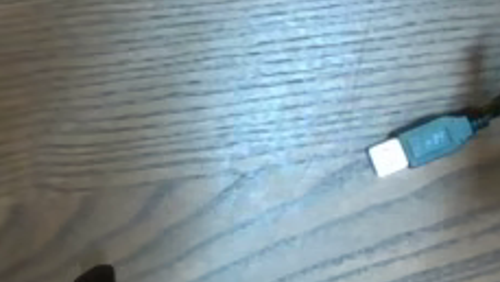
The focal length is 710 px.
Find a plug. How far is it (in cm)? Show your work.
Location: (429, 141)
Edges: (371, 162), (475, 122)
Size in pixels = sqrt((475 - 371)**2 + (162 - 122)**2) = 111 px
Actual size ~ 4.5 cm
Depth = focal length * actual size / size in pixels = 710 * 4.5 / 111 = 28.8 cm
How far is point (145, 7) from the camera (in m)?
0.291
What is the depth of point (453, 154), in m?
0.296
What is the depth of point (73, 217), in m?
0.295
